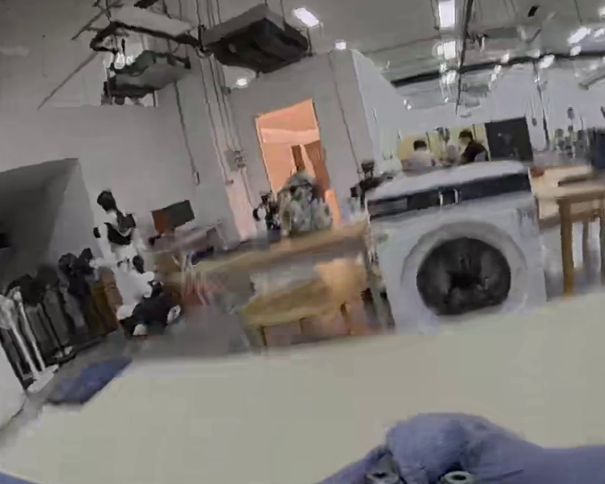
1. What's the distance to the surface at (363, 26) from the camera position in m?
The camera is 8.29 m from the surface at (363, 26).
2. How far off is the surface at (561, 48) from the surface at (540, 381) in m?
~9.04 m
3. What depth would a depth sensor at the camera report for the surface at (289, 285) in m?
Approximately 2.07 m.
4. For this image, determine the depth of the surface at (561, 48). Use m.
The depth is 6.31 m.
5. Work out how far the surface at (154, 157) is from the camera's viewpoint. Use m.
The surface at (154, 157) sits about 5.98 m away.
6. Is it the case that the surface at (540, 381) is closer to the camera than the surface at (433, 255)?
yes
